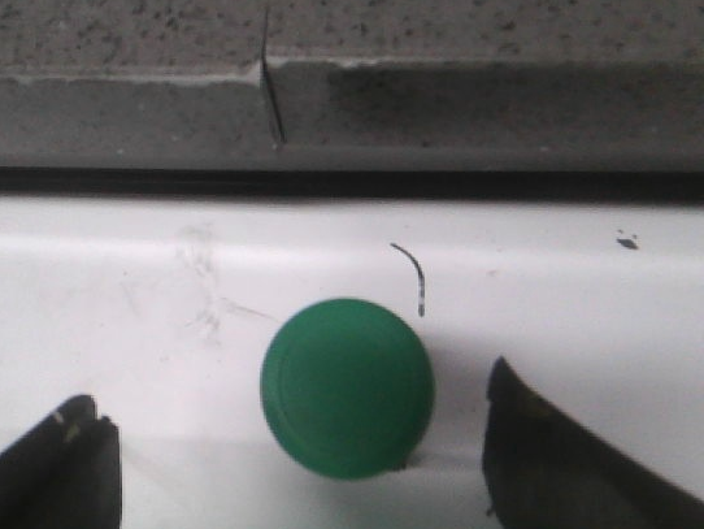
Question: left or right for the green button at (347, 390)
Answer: That's right.

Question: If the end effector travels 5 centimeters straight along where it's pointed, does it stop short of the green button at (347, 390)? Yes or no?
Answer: No

